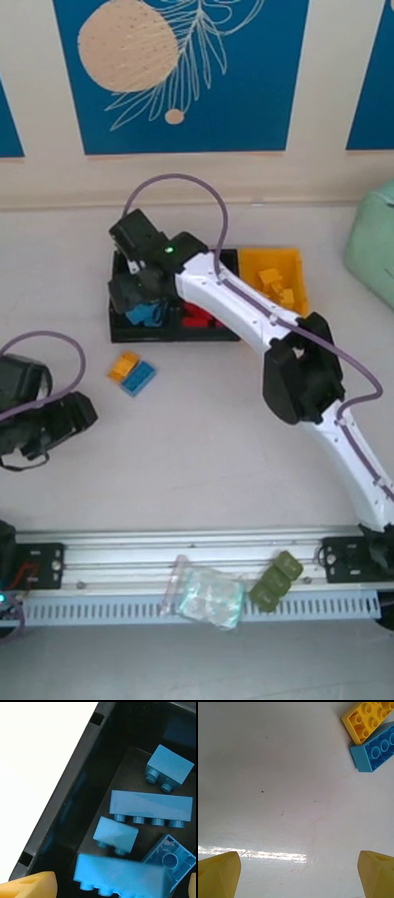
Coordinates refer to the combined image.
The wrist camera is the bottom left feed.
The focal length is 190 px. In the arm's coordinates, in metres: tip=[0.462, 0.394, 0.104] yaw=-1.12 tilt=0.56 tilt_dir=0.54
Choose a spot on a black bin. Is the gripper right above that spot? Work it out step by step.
Black bin: pixel (60, 803)
Spot straight below the gripper: (127, 859)
Gap right in the image ≈ -0.037 m
Gap up in the image ≈ 0.041 m
Image right, in the arm's axes = (cos(yaw), sin(yaw)) = (cos(-1.12), sin(-1.12)) = (0.436, -0.900)
Image up, in the arm's axes = (-sin(yaw), cos(yaw)) = (0.900, 0.436)
Move = gap right × image right + gap up × image up = -0.037 × (0.436, -0.900) + 0.041 × (0.900, 0.436) = (0.021, 0.051) m
Target = tip + move = (0.462, 0.394) + (0.021, 0.051) = (0.483, 0.445) m
Distance to move = √(0.021² + 0.051²) = 0.055 m
Lined up (within 0.02 m)? 0.055 ≥ 0.02, so no
